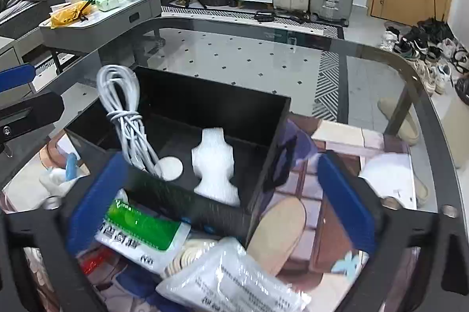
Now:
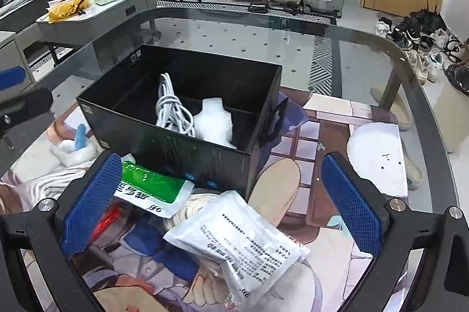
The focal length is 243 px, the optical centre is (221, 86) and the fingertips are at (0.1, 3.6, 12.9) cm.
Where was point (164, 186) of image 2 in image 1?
[158, 231]
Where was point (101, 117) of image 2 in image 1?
[89, 150]
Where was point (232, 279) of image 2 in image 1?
out of view
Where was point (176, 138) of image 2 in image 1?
[168, 186]
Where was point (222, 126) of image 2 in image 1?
[222, 162]
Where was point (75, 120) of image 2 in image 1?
[66, 146]
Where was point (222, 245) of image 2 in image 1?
[217, 298]
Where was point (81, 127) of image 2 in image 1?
[72, 156]
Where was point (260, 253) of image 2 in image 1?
[258, 305]
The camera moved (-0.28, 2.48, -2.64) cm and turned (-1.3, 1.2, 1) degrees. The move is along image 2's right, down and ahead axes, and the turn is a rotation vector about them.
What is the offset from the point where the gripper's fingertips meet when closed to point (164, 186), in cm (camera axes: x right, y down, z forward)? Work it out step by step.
In image 1: (158, 231)
Lens distortion: too large to triangulate
Depth ≈ 18.0 cm
Right of the camera ≈ -4.6 cm
Down from the camera ≈ 8.1 cm
From the fingertips = (right, down, depth) - fingertips = (-4.6, 8.1, 18.0) - (0.1, 3.6, 12.9) = (-4.7, 4.5, 5.1) cm
Would the fingertips close on that exact spot? no
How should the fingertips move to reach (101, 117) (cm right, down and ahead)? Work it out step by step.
In image 1: (89, 150)
Lens distortion: too large to triangulate
Depth ≈ 20.4 cm
Right of the camera ≈ -11.1 cm
Down from the camera ≈ 2.9 cm
From the fingertips = (right, down, depth) - fingertips = (-11.1, 2.9, 20.4) - (0.1, 3.6, 12.9) = (-11.2, -0.7, 7.5) cm
Would the fingertips close on that exact spot? no
